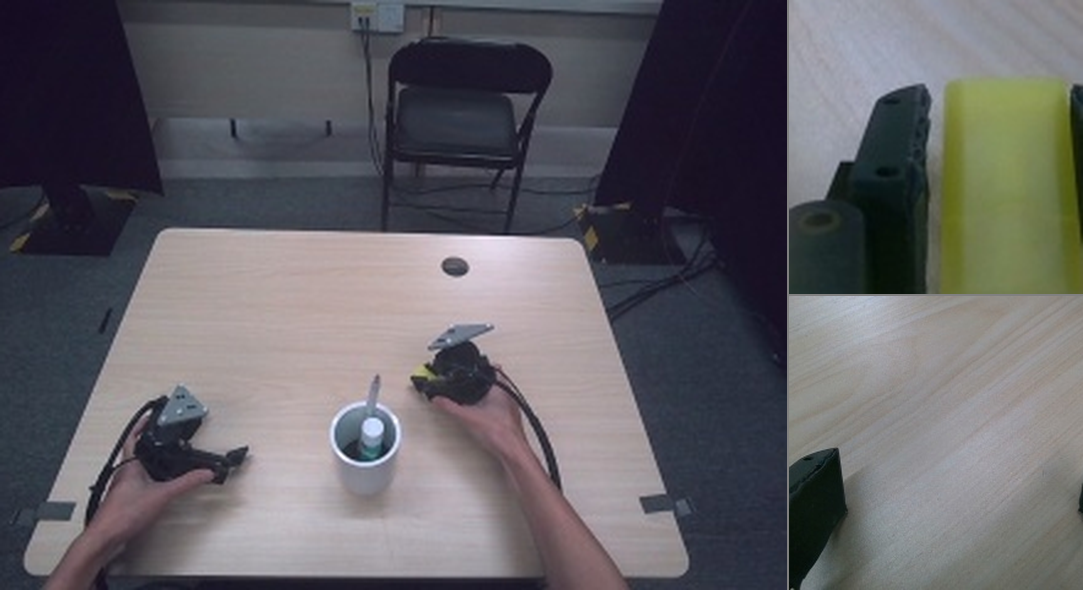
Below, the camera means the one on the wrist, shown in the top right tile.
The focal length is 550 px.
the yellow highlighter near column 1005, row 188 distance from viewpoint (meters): 0.086
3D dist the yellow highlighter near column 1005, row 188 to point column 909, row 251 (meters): 0.020
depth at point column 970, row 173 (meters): 0.088
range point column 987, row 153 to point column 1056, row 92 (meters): 0.017
